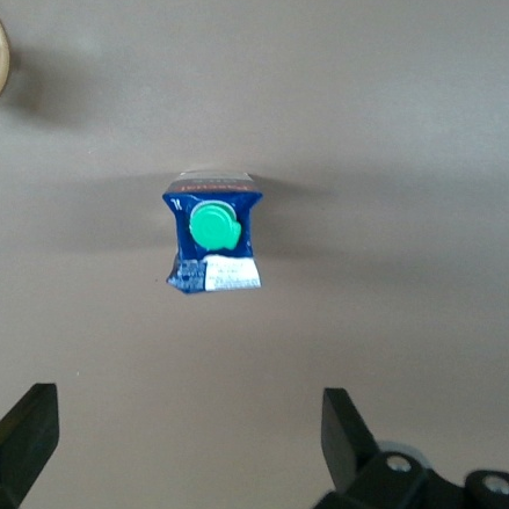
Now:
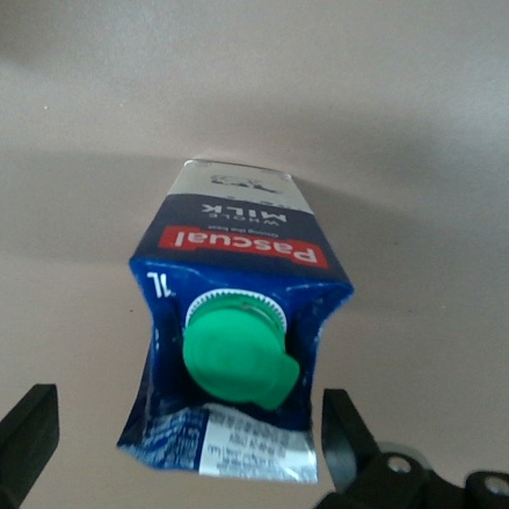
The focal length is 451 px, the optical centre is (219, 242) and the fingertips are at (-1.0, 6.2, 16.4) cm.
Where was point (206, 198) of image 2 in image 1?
[195, 179]
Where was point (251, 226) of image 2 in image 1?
[217, 183]
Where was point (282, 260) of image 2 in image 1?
[231, 189]
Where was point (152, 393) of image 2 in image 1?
[180, 257]
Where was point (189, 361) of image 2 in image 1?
[194, 234]
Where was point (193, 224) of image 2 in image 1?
[188, 184]
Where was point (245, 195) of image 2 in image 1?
[215, 176]
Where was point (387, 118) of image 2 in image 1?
[300, 131]
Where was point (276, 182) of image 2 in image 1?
[235, 173]
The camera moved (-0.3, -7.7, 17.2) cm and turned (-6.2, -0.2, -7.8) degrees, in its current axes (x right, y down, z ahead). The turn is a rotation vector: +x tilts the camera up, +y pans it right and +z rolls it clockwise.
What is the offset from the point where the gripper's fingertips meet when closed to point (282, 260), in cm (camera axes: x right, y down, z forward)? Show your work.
In image 1: (231, 189)
Lens distortion: small
Without the rotation = (231, 189) rotated by (6.2, 0.2, 7.8) degrees = (243, 141)
Shift in y = 141 − 260 = -119 px
Pixels from centre = 141 − 242 = -101 px
Depth = (focal length × move down − pixels from centre × move ahead) / shift = (451 × (-7.7) − (-101) × 17.2) / (-119) = (-3472.7 − (-1737.2)) / (-119) = -1735.5 / (-119) = 14.6 cm
Right of the camera = (x − centre x) × depth / focal length = (282 − 219) × 14.6 / 451 = 2.0 cm
Down from the camera = (y − centre y) × depth / focal length = (260 − 242) × 14.6 / 451 = 0.6 cm
Offset = (right, down, depth) − fingertips = (2.0, 0.6, 14.6) − (-1.0, 6.2, 16.4) = (3.0, -5.6, -1.8) cm
Is that point where the fingertips would close? no
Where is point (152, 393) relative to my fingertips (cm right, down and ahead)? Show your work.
In image 1: (180, 257)
Lens distortion: small
Without the rotation = (180, 257) rotated by (6.2, 0.2, 7.8) degrees = (183, 203)
Shift in y = 203 − 393 = -190 px
Pixels from centre = 203 − 242 = -39 px
Depth = (focal length × move down − pixels from centre × move ahead) / shift = (451 × (-7.7) − (-39) × 17.2) / (-190) = (-3472.7 − (-670.8)) / (-190) = -2801.9 / (-190) = 14.7 cm
Right of the camera = (x − centre x) × depth / focal length = (152 − 219) × 14.7 / 451 = -2.2 cm
Down from the camera = (y − centre y) × depth / focal length = (393 − 242) × 14.7 / 451 = 4.9 cm
Offset = (right, down, depth) − fingertips = (-2.2, 4.9, 14.7) − (-1.0, 6.2, 16.4) = (-1.2, -1.3, -1.7) cm
Is that point where the fingertips would close? maybe
